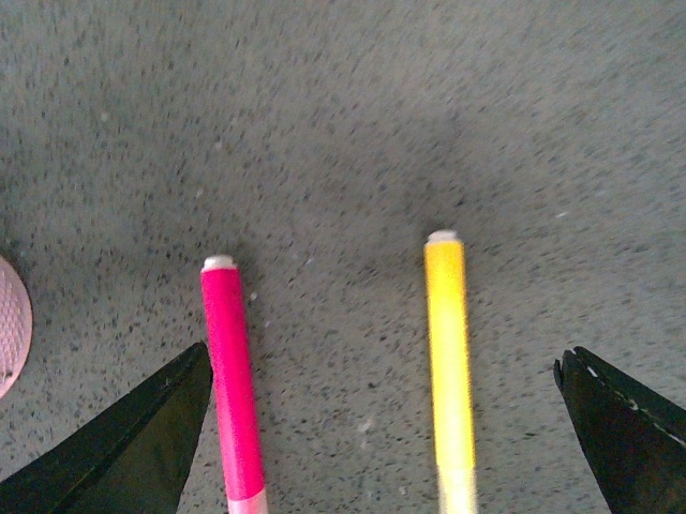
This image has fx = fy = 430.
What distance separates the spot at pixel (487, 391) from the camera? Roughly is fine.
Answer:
roughly 188 millimeters
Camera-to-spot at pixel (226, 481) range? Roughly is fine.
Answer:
roughly 171 millimeters
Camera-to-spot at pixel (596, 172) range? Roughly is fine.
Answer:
roughly 203 millimeters
